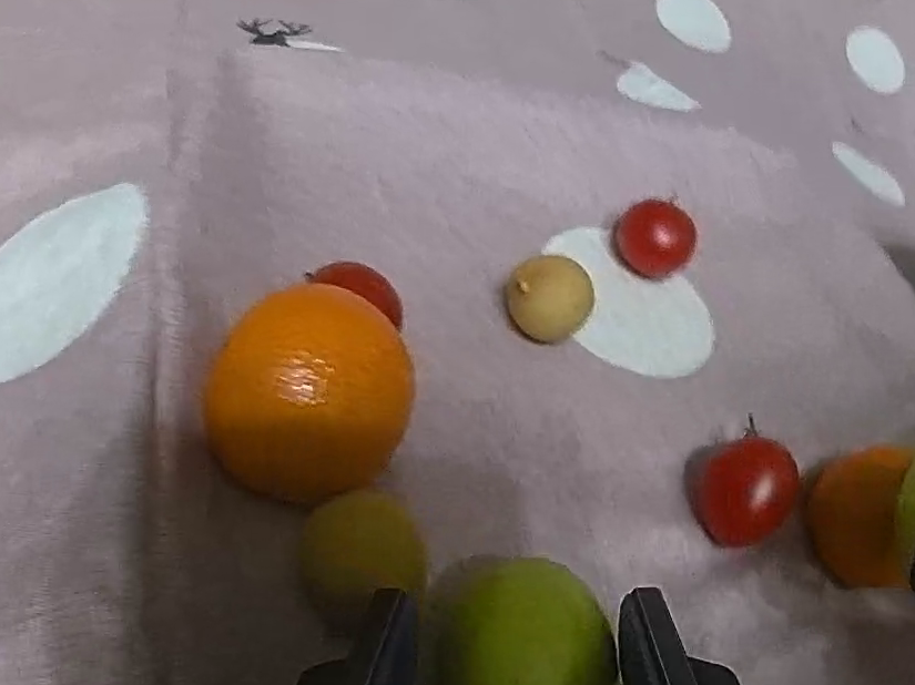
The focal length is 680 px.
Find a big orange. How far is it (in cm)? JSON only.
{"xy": [312, 380], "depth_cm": 12.3}
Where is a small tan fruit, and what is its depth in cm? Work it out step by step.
Pixel: (546, 290)
Endpoints: (517, 327), (580, 265)
Span in pixels = sqrt((580 - 517)**2 + (327 - 265)**2) = 88 px
Actual span ~ 2.7 cm
Depth = focal length * actual span / span in pixels = 680 * 2.7 / 88 = 20.9 cm
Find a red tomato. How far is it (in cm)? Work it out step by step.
Pixel: (657, 235)
Endpoints: (627, 210), (683, 266)
Span in pixels = sqrt((683 - 627)**2 + (266 - 210)**2) = 79 px
Actual span ~ 2.9 cm
Depth = focal length * actual span / span in pixels = 680 * 2.9 / 79 = 25.0 cm
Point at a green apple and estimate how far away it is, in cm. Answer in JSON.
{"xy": [528, 655], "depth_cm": 10.6}
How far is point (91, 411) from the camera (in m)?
0.115
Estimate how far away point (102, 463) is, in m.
0.109
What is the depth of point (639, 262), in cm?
24.2
